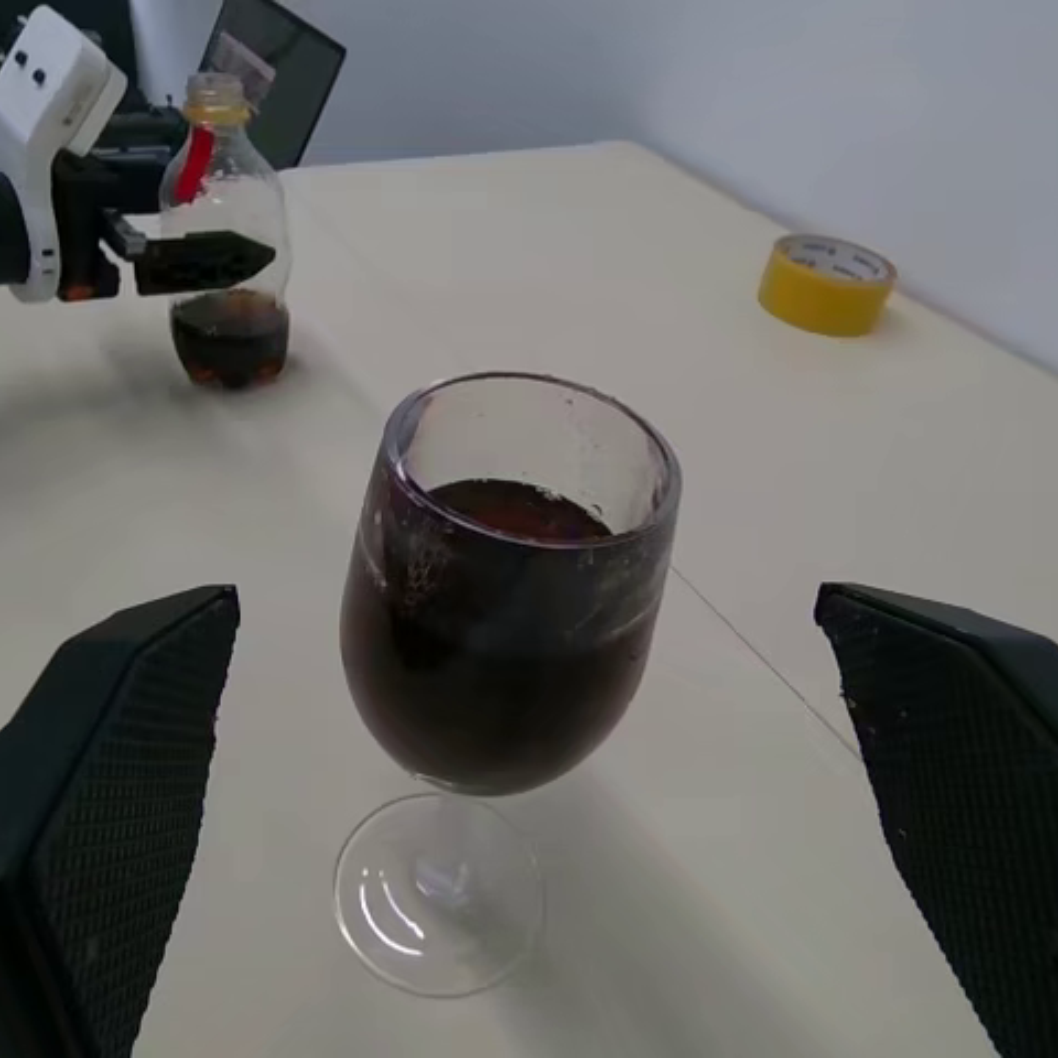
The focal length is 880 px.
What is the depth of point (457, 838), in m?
0.28
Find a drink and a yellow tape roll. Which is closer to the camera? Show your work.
Drink: pixel (228, 331), depth ≈ 44.1 cm
Yellow tape roll: pixel (827, 285), depth ≈ 60.7 cm
Compare the depths: 44.1 < 60.7
Closer: drink
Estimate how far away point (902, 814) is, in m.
0.09
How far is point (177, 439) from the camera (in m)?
0.42
